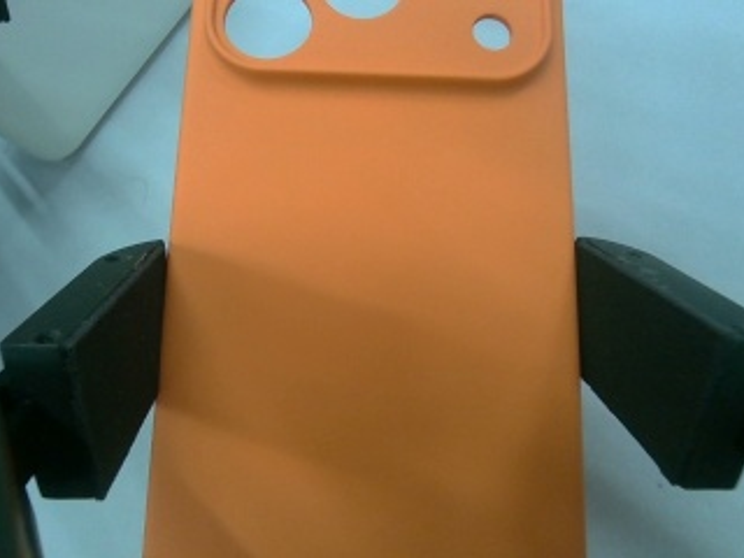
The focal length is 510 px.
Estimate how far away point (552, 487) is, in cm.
7.7
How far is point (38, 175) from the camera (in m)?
0.300
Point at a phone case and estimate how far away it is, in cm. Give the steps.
Pixel: (368, 415)
Edge pixels: (168, 279), (573, 279)
Span in pixels = 573 - 168 = 405 px
Real span ≈ 6.6 cm
Depth = focal length × real span / span in pixels = 510 × 6.6 / 405 = 8.3 cm
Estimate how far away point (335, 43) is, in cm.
8.6
